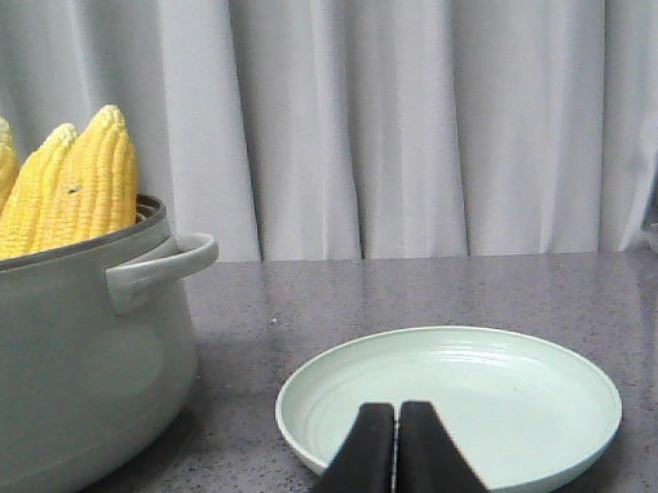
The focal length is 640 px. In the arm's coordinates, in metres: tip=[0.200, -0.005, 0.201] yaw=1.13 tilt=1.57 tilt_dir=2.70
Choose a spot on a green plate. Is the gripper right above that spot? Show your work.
Green plate: pixel (502, 389)
Spot straight below the gripper: below the picture
Gap right in the picture ≈ 0.063 m
Gap up in the picture ≈ 0.262 m
Picture right, in the arm's axes = (cos(yaw), sin(yaw)) = (cos(1.13), sin(1.13)) = (0.427, 0.904)
Picture up, in the arm's axes = (-sin(yaw), cos(yaw)) = (-0.904, 0.427)
Move = gap right × picture right + gap up × picture up = 0.063 × (0.427, 0.904) + 0.262 × (-0.904, 0.427) = (-0.210, 0.169) m
Goal = tip + move = (0.200, -0.005) + (-0.210, 0.169) = (-0.010, 0.164) m
Length of the move = √((-0.210)² + 0.169²) = 0.270 m
Lined up (within 0.02 m)? 0.270 ≥ 0.02, so no
